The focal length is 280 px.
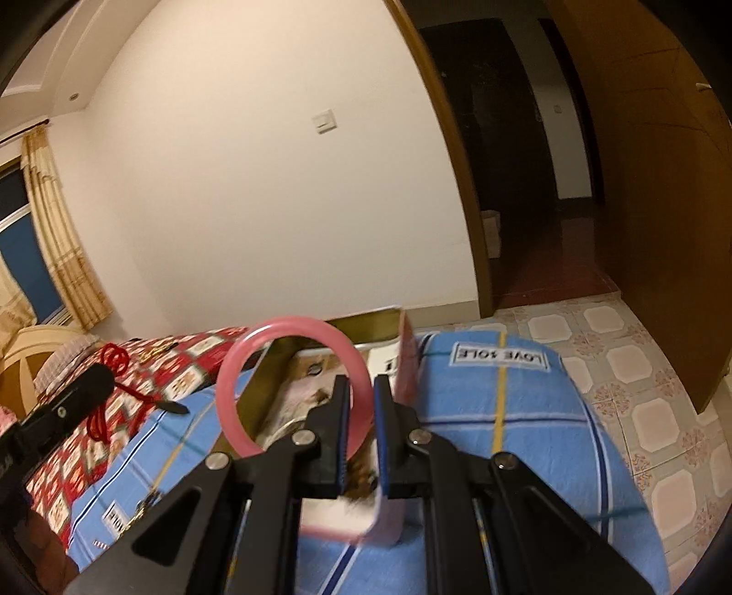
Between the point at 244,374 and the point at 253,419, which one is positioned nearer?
the point at 253,419

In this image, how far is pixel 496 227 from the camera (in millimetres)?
1596

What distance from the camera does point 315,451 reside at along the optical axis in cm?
7.4

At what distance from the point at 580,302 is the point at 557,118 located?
198.4 centimetres

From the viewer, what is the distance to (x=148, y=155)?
1158 millimetres

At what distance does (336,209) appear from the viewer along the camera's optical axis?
45.07 inches

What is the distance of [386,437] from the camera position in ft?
0.256

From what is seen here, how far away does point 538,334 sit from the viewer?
0.987 meters

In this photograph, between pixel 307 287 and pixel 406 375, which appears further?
pixel 307 287

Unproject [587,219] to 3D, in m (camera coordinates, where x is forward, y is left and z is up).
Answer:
(1.830, -2.117, 0.859)

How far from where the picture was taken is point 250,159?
1.093 meters

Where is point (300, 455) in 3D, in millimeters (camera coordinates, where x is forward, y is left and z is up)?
(71, 16, -41)

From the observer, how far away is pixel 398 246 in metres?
1.171

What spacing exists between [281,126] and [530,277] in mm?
1493

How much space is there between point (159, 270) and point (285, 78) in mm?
1534

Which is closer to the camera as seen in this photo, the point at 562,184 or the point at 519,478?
the point at 519,478

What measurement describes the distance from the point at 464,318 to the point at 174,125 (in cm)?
186.2

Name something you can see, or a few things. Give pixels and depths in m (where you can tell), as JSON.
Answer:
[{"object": "pink bangle", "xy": [256, 347]}, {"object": "cushion", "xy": [503, 412], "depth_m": 0.170}, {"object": "red cord", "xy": [114, 366]}]
